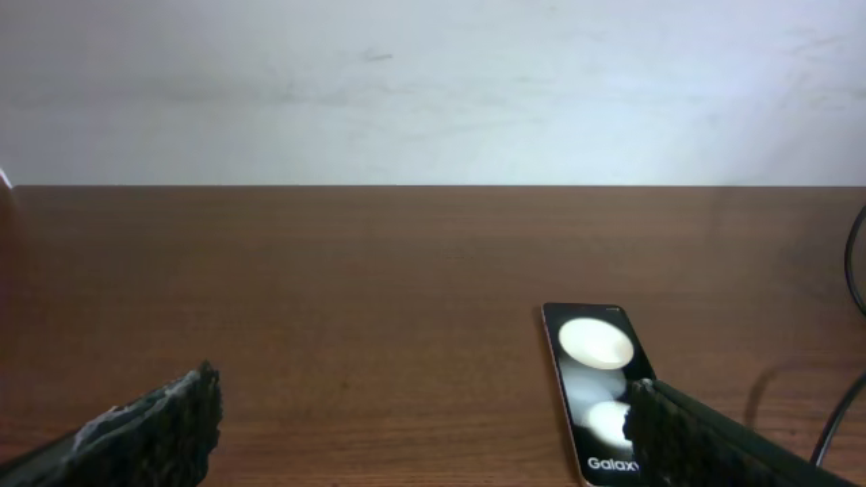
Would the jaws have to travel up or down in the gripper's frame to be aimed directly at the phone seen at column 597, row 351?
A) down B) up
A
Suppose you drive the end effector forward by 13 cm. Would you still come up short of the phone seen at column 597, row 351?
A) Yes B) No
A
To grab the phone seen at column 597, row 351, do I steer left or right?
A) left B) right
B
